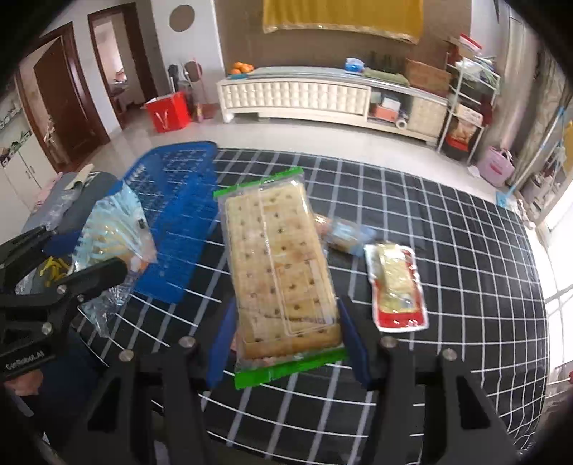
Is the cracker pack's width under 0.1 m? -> yes
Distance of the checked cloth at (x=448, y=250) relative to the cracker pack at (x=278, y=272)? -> around 0.366 m
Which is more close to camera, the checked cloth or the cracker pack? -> the cracker pack
